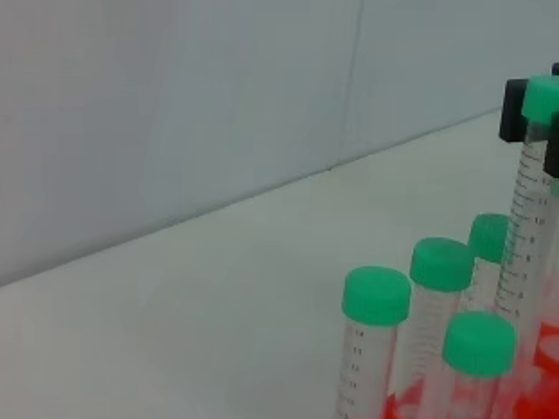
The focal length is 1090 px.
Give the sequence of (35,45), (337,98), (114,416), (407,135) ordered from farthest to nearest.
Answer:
(407,135), (337,98), (35,45), (114,416)

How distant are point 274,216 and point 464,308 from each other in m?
0.285

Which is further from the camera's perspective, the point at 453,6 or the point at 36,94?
the point at 453,6

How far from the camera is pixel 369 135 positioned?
76.1 centimetres

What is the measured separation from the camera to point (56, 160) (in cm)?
54.3

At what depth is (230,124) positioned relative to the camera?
637mm

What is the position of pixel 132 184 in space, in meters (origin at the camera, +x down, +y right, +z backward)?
(-0.013, -0.078, -0.589)

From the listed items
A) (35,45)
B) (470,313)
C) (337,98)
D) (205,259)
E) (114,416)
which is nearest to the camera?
(470,313)

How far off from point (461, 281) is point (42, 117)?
9.93 inches

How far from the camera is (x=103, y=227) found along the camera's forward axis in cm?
58.3

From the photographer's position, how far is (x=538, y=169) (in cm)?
34.2

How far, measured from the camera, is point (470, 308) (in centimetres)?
38.4

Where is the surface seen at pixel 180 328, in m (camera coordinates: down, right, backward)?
(0.056, -0.047, -0.521)

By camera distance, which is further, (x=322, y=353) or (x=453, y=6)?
(x=453, y=6)

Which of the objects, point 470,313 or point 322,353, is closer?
point 470,313

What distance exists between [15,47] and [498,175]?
38.2cm

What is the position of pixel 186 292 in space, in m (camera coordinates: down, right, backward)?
(0.042, -0.047, -0.555)

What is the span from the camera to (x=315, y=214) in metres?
0.663

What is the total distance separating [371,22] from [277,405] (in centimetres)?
32.4

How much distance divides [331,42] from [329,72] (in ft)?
0.069

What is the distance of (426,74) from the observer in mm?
792

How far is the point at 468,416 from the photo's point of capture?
31.6 cm

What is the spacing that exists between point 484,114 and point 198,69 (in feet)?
1.171
